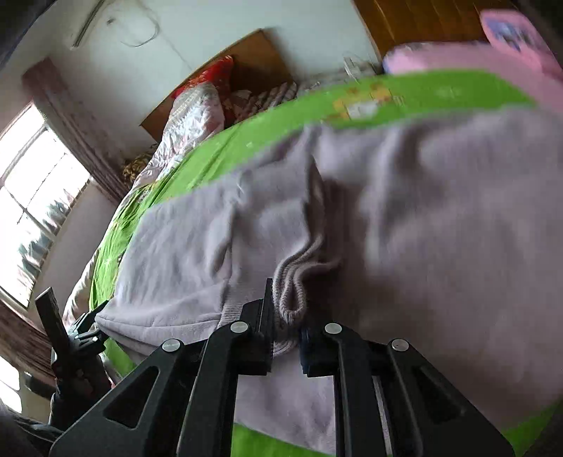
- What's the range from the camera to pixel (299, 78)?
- The camera is 1252 millimetres from pixel (299, 78).
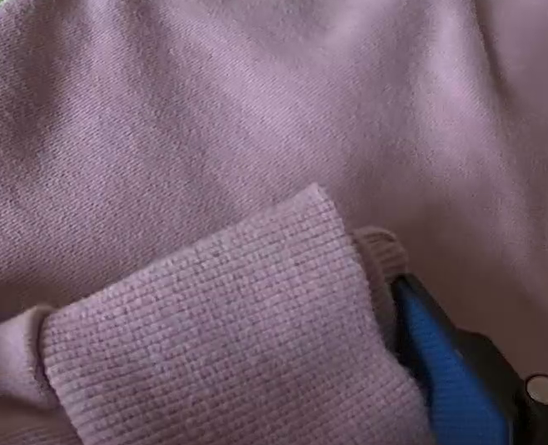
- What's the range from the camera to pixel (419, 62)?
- The camera is 147 millimetres from pixel (419, 62).
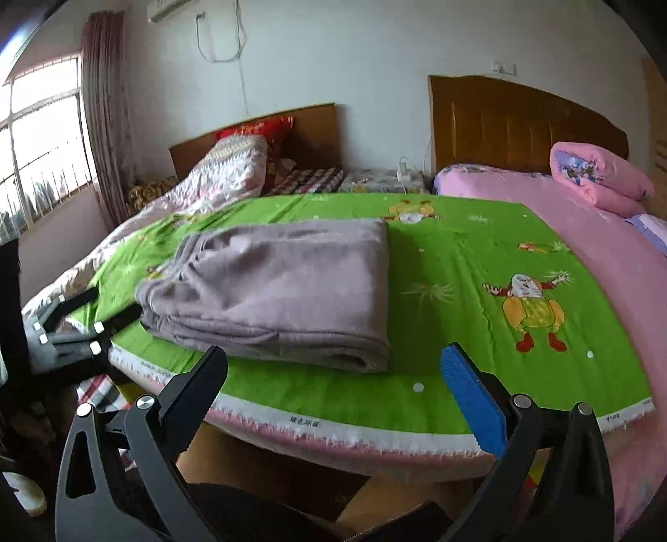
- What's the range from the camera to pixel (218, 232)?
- The camera is 368 millimetres from pixel (218, 232).
